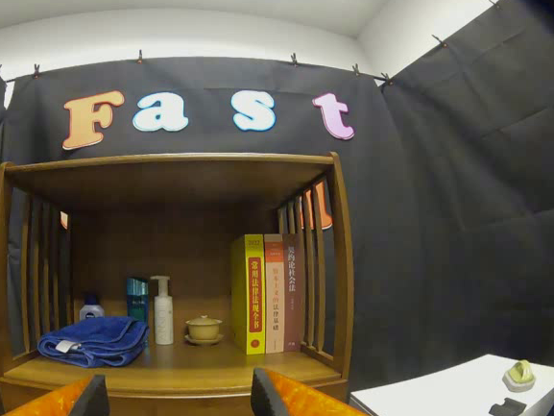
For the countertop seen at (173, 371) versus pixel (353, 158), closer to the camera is the countertop seen at (173, 371).
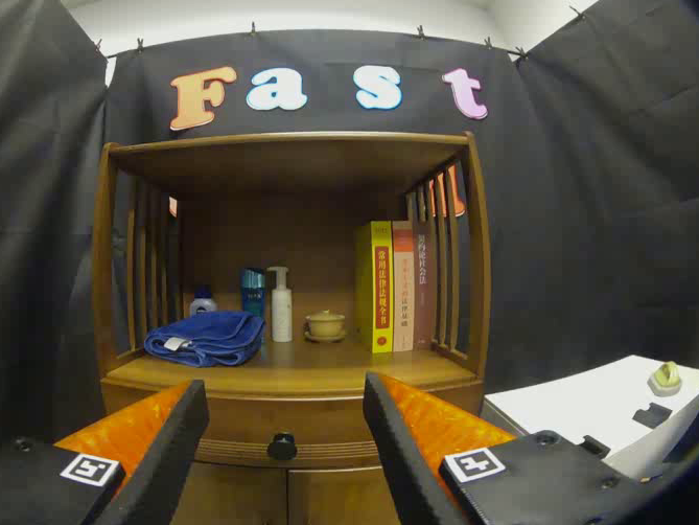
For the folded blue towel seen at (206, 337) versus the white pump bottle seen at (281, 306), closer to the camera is the folded blue towel.
